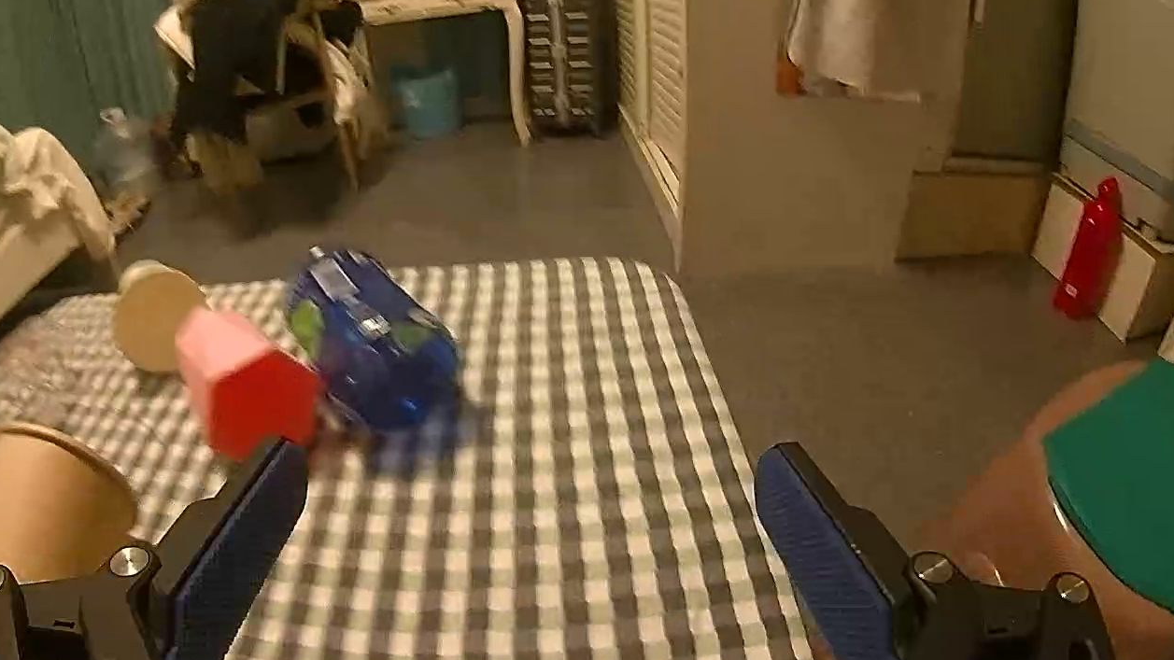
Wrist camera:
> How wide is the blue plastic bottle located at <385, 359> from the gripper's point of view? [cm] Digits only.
5.9
